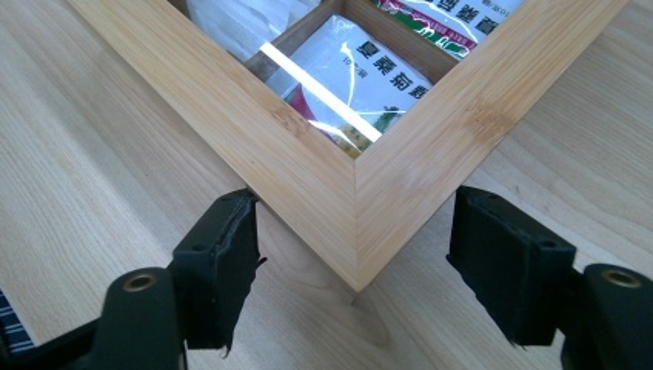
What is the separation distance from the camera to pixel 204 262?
0.065 metres

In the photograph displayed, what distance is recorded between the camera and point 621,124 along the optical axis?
0.600 ft

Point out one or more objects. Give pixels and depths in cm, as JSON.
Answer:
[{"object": "tea box", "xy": [362, 191], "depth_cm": 8.6}]

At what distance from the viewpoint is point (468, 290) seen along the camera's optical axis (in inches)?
6.14

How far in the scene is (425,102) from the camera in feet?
0.309

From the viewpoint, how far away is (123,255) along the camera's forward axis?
17.0cm

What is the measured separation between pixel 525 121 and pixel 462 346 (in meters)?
0.125

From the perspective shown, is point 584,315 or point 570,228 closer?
point 584,315

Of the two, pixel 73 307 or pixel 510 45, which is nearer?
pixel 510 45

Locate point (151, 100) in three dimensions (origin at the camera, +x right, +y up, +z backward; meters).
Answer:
(-0.106, 0.052, -0.203)

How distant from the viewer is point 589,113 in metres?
0.186

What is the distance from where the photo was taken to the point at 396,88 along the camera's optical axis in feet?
0.384

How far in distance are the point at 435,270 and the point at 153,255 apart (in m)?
0.141

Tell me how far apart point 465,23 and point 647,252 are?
0.462 feet

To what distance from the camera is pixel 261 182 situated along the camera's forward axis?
0.294 ft

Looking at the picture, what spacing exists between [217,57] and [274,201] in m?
0.050

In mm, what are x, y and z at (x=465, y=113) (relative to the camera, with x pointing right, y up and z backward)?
(39, 20, -92)
